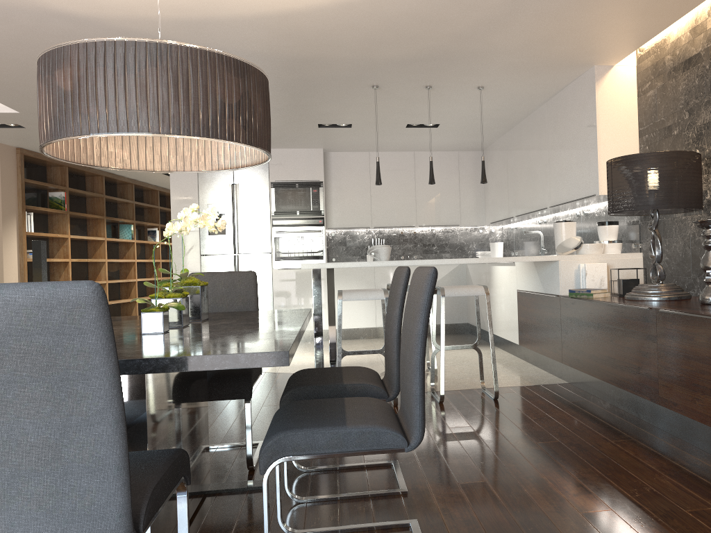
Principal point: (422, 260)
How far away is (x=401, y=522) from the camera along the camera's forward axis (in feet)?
7.43

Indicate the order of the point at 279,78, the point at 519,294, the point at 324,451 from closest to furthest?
1. the point at 324,451
2. the point at 279,78
3. the point at 519,294

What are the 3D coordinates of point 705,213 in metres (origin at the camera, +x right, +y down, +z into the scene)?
(1.88, -0.31, 4.06)

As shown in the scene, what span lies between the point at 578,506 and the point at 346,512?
2.98 ft

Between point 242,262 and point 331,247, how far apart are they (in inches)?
50.4

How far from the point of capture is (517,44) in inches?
170

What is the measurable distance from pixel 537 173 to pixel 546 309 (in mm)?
1774

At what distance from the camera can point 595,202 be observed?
17.9 feet

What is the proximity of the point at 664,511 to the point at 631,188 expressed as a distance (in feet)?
6.98

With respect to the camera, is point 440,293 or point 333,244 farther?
point 333,244

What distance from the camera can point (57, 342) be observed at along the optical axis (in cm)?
121

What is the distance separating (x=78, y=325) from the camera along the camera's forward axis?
1.21 m

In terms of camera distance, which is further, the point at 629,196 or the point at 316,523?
the point at 629,196

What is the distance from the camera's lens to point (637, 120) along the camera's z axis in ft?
16.1

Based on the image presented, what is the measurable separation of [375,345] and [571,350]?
3200mm

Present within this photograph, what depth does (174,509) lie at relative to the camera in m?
2.15

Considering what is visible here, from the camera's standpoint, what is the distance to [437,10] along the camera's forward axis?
3.70 meters

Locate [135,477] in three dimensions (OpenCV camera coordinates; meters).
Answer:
(-0.69, 0.52, 1.46)

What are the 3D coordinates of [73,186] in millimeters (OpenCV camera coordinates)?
(-5030, -1069, 8812)

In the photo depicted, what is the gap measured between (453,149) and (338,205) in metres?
1.74

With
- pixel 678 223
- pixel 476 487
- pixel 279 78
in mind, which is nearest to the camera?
pixel 476 487

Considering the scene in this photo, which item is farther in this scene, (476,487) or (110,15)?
(110,15)

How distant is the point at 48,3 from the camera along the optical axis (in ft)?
11.2
